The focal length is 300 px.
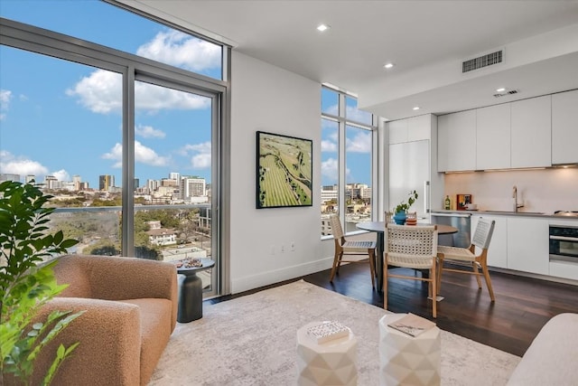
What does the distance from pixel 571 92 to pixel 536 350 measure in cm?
441

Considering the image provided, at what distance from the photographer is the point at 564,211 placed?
14.0ft

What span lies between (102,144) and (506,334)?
157 inches

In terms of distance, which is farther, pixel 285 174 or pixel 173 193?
pixel 285 174

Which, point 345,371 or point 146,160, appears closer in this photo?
point 345,371

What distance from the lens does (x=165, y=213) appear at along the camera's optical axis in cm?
322

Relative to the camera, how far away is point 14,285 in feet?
3.70

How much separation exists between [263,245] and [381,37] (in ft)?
9.38

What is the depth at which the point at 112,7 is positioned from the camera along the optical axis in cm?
283

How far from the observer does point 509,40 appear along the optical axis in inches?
130

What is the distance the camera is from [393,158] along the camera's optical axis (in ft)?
19.2

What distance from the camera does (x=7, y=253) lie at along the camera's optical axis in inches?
93.7

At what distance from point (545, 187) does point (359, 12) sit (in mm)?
4011

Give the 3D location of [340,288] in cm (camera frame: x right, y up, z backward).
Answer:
(66, -121, -377)

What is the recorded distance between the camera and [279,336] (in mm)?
2512

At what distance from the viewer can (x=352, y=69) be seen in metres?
4.19

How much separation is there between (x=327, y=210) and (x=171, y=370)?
349 cm

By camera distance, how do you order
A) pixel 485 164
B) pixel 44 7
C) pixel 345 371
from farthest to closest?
pixel 485 164 → pixel 44 7 → pixel 345 371

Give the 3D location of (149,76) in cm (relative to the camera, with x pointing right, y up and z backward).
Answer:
(-145, 121, -310)

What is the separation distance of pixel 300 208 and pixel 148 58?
2648 mm

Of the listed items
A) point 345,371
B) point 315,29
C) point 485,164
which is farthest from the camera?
point 485,164

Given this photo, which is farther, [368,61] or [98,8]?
[368,61]

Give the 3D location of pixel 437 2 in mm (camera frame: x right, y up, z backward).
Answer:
(1349, 1730, -2707)
